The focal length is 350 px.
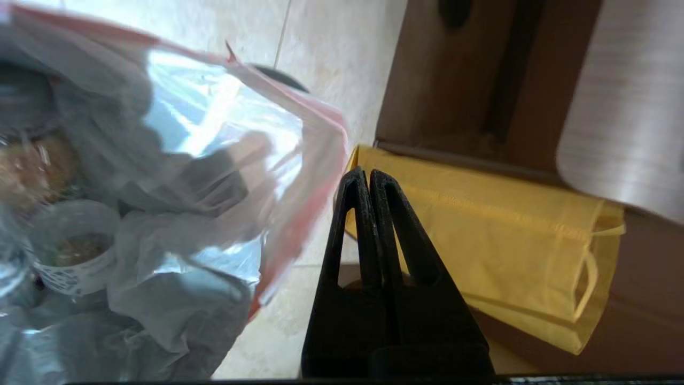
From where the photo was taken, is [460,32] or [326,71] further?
[460,32]

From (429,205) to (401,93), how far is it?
0.261 metres

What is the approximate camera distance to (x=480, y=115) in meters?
0.810

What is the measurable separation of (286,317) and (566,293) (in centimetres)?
43.7

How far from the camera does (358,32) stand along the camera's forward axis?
55.6cm

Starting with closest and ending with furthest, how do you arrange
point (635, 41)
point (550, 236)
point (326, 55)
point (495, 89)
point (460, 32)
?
point (635, 41), point (550, 236), point (326, 55), point (460, 32), point (495, 89)

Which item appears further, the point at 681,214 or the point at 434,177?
the point at 434,177

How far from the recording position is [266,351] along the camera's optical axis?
23.81 inches

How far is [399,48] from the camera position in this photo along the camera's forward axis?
61.2 centimetres

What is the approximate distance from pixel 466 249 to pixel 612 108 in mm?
211

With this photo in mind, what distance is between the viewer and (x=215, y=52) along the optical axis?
44.3 centimetres

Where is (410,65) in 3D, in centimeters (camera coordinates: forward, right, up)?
(63.7, 12.9, 23.5)

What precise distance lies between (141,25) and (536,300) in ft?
1.814

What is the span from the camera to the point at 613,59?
322 mm

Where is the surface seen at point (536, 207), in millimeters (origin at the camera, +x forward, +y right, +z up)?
(387, 221, -17)

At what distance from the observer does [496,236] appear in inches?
15.99

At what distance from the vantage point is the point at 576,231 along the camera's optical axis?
0.353 metres

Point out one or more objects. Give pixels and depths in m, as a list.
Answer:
- yellow bag (497, 230): 0.406 m
